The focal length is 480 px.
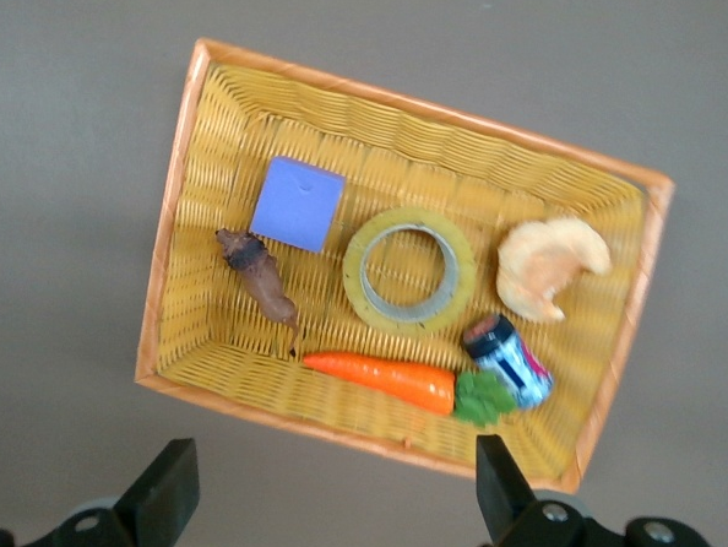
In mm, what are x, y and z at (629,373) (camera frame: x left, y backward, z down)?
(-259, -458, 98)

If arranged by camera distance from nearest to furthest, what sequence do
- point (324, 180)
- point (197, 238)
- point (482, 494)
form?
point (482, 494) → point (324, 180) → point (197, 238)

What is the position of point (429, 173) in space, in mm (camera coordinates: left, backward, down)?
(-60, -433, -91)

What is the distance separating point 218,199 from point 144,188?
78mm

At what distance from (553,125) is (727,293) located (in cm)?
23.5

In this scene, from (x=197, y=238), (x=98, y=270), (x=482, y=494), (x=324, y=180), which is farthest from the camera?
(x=98, y=270)

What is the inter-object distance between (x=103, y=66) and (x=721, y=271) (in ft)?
1.98

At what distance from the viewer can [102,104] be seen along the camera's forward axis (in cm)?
42.8

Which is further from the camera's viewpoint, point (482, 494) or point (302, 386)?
point (302, 386)

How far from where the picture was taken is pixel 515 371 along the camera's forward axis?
1.344 ft

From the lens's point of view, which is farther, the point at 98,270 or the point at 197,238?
the point at 98,270

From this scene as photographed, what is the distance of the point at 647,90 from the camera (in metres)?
0.42

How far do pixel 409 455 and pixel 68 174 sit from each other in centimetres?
39.9

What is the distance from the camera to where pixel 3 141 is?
431 mm

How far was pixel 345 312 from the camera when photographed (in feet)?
1.48

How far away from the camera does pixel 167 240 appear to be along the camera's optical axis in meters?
0.38

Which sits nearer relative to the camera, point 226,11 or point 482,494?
point 482,494

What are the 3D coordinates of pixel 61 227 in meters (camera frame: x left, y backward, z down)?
(0.281, -0.441, -0.043)

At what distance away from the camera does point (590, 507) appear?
1.561 feet

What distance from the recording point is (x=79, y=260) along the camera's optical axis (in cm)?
44.4

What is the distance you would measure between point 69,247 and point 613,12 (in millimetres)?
542

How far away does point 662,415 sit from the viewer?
463 millimetres

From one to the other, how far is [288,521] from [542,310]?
32.3 cm
